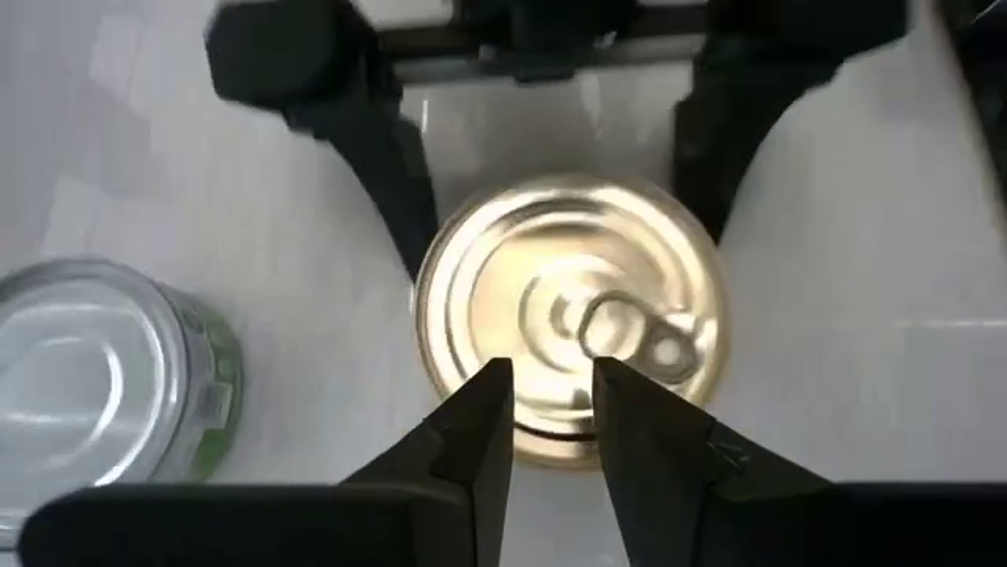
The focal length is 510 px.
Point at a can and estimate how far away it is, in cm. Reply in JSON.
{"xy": [571, 276], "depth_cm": 14.3}
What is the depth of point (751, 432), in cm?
17.2
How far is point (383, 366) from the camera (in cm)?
18.3
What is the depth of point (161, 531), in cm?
3.6
